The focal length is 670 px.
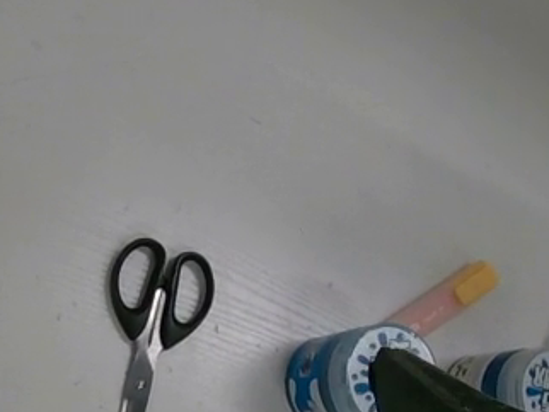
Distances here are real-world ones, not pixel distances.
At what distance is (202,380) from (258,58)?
226mm

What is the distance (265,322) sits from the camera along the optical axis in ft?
1.39

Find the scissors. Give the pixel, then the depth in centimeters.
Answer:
[142, 370], 37.5 centimeters

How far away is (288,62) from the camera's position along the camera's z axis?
0.49m

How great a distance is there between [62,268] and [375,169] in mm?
239

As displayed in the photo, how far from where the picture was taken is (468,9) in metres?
0.59

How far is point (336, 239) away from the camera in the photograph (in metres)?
0.47

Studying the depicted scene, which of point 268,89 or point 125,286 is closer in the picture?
point 125,286

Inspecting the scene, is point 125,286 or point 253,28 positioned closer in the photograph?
point 125,286

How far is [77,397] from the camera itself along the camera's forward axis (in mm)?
355

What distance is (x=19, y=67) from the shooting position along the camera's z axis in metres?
0.40

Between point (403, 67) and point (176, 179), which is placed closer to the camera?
point (176, 179)

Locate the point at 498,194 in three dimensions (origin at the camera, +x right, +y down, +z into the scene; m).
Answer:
(0.173, -0.007, 0.546)

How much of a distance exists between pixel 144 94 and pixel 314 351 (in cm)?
19.4

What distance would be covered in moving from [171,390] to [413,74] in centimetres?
31.0

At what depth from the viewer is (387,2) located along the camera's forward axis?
551 mm

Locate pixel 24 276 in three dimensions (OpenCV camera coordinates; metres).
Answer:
(-0.141, 0.039, 0.362)

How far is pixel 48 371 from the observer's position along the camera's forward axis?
0.35m
